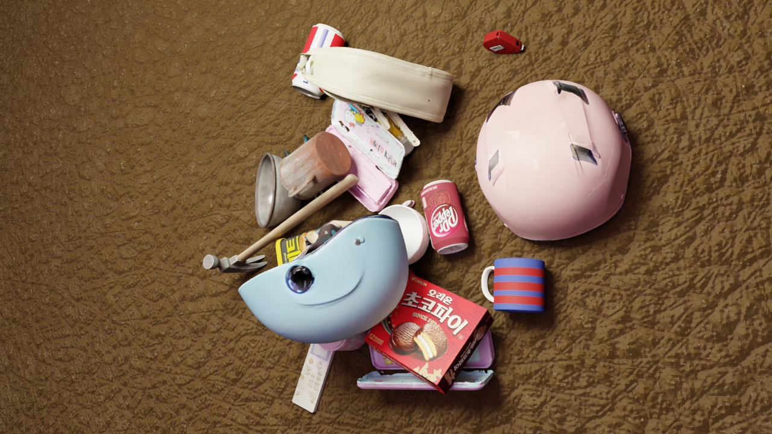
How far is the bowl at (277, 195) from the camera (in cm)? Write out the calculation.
Edge pixels: (270, 153), (270, 227)
True size ≈ 14.5 cm
Size in pixels = 227 − 153 = 74 px
Focal length ≈ 550 px
Distance = focal length × true size / size in pixels = 550 × 14.5 / 74 = 107.8 cm
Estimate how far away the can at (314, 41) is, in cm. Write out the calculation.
Edge pixels: (331, 26), (303, 93)
True size ≈ 14.7 cm
Size in pixels = √((331 − 303)² + (93 − 26)²) = 73 px
Distance = focal length × true size / size in pixels = 550 × 14.7 / 73 = 110.8 cm
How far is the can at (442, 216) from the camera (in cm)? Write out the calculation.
Edge pixels: (435, 180), (452, 253)
True size ≈ 12.5 cm
Size in pixels = √((452 − 435)² + (253 − 180)²) = 75 px
Distance = focal length × true size / size in pixels = 550 × 12.5 / 75 = 91.7 cm
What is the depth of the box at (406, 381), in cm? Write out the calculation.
Edge pixels: (357, 380), (493, 361)
True size ≈ 21.6 cm
Size in pixels = √((493 − 357)² + (380 − 361)²) = 137 px
Distance = focal length × true size / size in pixels = 550 × 21.6 / 137 = 86.7 cm
